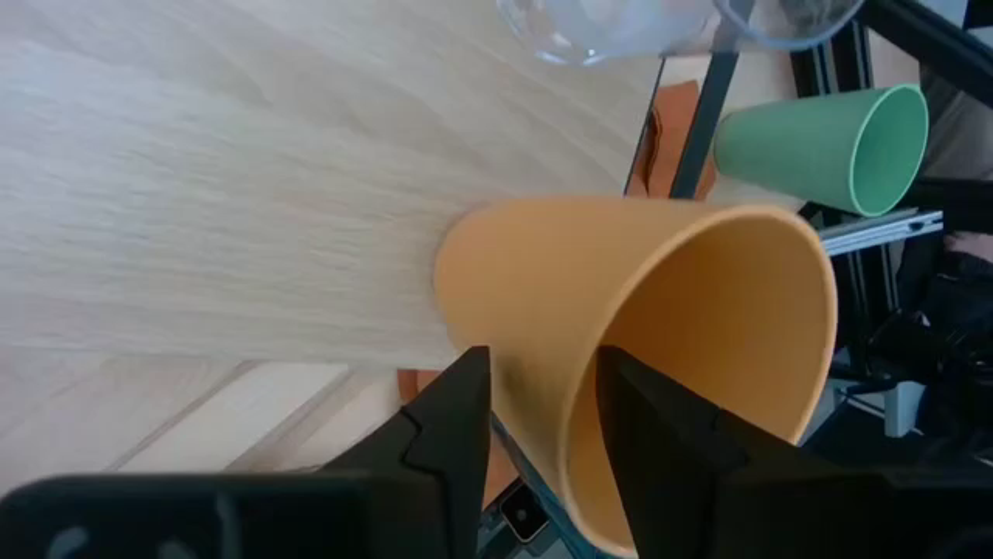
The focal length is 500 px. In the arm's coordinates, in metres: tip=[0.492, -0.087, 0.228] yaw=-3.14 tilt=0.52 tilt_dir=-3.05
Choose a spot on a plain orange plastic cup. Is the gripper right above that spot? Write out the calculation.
Plain orange plastic cup: pixel (652, 350)
Spot straight below the gripper: (467, 315)
Gap right in the picture ~ 0.052 m
Gap up in the picture ~ -0.015 m
Picture right, in the arm's axes = (cos(yaw), sin(yaw)) = (cos(-3.14), sin(-3.14)) = (-1.000, -0.002)
Picture up, in the arm's axes = (-sin(yaw), cos(yaw)) = (0.002, -1.000)
Move = gap right * picture right + gap up * picture up = 0.052 * (-1.000, -0.002) + (-0.015) * (0.002, -1.000) = (-0.052, 0.015) m
Goal = tip + move = (0.492, -0.087) + (-0.052, 0.015) = (0.440, -0.072) m
Length of the move = sqrt((-0.052)**2 + 0.015**2) = 0.054 m
Lined up (within 0.02 m)? 0.054 >= 0.02, so no
